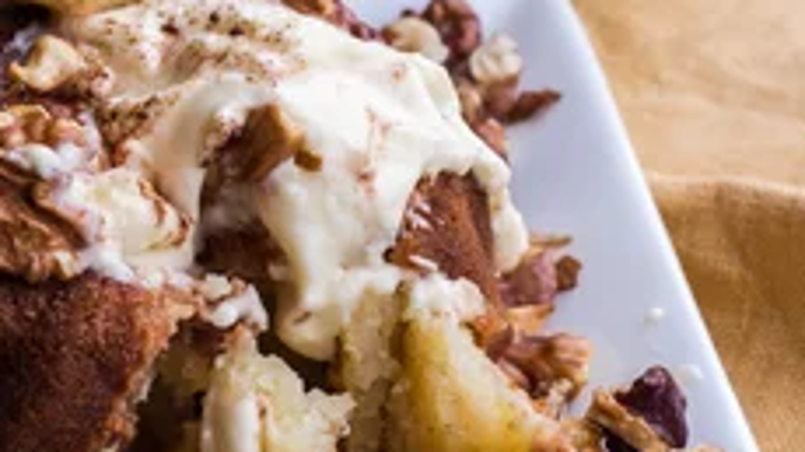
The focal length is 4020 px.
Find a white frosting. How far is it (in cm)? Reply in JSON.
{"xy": [334, 124], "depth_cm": 49.9}
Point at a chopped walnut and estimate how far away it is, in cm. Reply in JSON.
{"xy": [1, 222], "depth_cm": 48.9}
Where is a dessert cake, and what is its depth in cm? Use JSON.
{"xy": [222, 320], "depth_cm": 49.2}
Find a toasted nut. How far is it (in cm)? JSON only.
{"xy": [26, 131], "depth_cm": 49.7}
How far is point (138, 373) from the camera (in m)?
0.487
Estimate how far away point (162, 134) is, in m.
0.499
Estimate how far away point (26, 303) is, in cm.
49.0
